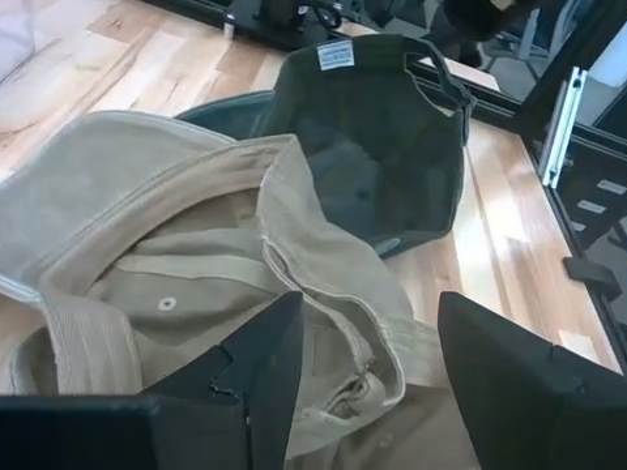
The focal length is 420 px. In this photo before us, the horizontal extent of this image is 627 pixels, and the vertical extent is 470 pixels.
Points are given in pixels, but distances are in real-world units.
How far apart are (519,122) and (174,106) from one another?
1.478ft

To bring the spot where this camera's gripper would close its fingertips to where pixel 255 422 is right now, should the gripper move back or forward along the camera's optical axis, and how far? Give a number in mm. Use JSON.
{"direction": "back", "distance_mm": 45}

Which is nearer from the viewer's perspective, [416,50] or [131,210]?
[131,210]

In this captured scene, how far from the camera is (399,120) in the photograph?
39.5 cm

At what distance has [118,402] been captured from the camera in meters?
0.036

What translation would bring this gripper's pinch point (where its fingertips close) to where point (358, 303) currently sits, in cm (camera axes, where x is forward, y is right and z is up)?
(6.7, 0.3, -0.8)

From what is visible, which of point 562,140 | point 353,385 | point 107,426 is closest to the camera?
point 107,426

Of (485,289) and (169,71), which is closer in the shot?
(485,289)

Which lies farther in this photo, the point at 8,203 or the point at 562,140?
the point at 562,140

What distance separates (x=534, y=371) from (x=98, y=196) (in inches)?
10.84

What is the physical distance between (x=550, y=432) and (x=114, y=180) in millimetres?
281

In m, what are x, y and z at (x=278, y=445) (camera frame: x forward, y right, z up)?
(0.080, -0.006, -0.040)

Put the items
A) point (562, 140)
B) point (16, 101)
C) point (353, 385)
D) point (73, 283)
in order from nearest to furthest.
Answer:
point (353, 385) → point (73, 283) → point (16, 101) → point (562, 140)

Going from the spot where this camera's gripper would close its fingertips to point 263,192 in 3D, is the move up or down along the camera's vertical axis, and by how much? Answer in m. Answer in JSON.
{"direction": "up", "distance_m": 0.041}

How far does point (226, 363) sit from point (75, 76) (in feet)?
1.352

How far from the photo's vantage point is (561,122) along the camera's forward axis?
0.513m

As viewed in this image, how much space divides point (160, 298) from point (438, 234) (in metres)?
0.192

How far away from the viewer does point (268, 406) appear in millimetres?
71

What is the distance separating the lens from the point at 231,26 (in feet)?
1.718

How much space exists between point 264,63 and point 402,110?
0.670 ft

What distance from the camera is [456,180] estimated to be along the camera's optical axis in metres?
0.330

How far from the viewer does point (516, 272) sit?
0.380 meters

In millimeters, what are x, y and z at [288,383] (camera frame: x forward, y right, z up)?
(85, -5, -30)

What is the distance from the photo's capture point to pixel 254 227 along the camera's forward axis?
262mm

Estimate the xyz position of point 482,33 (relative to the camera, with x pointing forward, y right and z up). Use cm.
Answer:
(27.0, 11.1, 13.2)

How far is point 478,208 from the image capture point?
0.433 meters

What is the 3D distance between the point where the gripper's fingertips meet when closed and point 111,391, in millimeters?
115
